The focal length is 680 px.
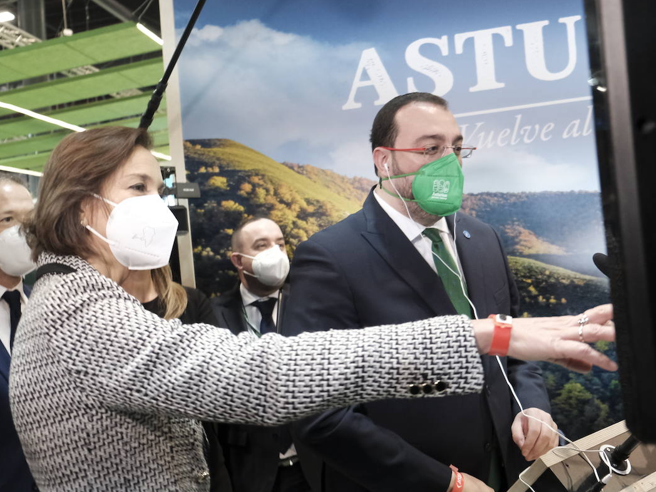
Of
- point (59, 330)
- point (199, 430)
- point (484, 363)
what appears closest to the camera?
point (59, 330)

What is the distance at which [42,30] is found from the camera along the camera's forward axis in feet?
27.1

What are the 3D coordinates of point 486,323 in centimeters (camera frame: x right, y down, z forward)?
(21, 10, 91)

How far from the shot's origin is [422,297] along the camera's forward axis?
5.73 ft

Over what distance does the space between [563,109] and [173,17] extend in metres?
1.91

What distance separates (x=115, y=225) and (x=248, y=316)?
1990mm

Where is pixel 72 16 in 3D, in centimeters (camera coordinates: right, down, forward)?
(-388, -349, 1022)

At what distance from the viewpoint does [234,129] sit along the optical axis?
326 centimetres

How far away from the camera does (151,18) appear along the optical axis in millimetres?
9294

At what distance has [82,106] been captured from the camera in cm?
883

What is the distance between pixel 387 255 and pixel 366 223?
0.13m

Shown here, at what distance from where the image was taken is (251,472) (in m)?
2.87

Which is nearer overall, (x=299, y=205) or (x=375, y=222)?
(x=375, y=222)

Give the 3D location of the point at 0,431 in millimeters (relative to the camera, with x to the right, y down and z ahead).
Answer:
(-1024, 580, 2093)

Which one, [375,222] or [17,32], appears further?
[17,32]

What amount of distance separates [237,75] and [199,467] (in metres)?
2.34

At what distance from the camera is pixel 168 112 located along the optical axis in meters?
3.42

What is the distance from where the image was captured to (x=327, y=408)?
912 millimetres

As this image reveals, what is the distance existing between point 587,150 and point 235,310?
176cm

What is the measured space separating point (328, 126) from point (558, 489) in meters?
2.27

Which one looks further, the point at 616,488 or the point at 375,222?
the point at 375,222

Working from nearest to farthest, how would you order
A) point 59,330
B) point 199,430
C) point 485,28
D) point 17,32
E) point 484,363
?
point 59,330 → point 199,430 → point 484,363 → point 485,28 → point 17,32

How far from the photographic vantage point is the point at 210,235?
11.1 ft
